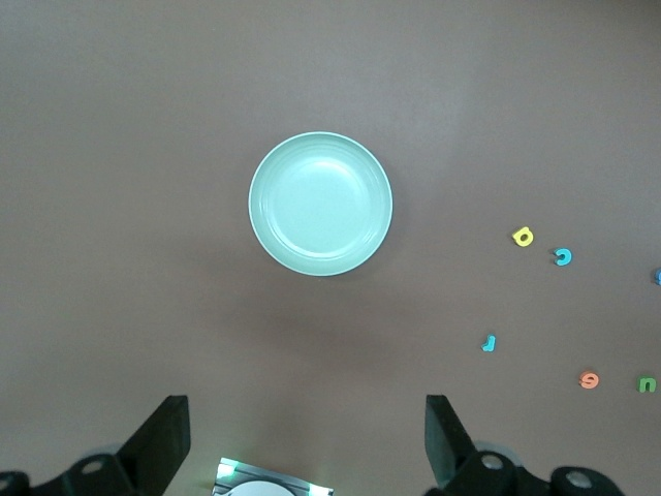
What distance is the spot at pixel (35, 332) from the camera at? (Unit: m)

0.629 m.

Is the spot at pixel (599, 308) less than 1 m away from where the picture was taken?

Yes.

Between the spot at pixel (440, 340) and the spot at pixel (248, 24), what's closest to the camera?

The spot at pixel (248, 24).

